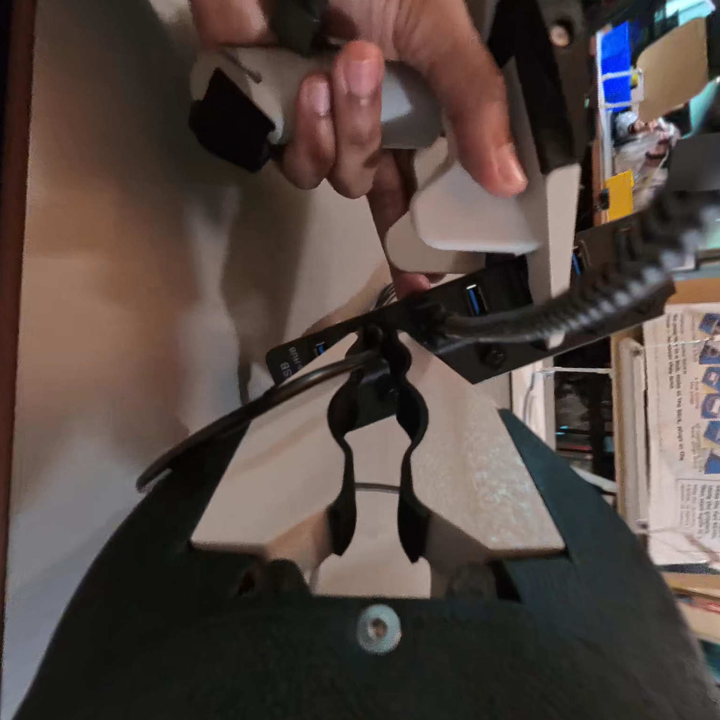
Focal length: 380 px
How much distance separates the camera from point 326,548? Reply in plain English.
Roughly 0.072 metres from the viewpoint.

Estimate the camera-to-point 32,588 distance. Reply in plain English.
0.120 metres, roughly.

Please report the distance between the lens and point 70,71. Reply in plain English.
0.133 metres or so.

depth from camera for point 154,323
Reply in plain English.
The camera is 0.151 metres from point 154,323.

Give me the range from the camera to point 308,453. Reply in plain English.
Point 308,453 sits about 0.081 metres away.

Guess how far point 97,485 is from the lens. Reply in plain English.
0.134 metres from the camera.

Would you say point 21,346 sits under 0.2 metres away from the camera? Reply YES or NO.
YES.

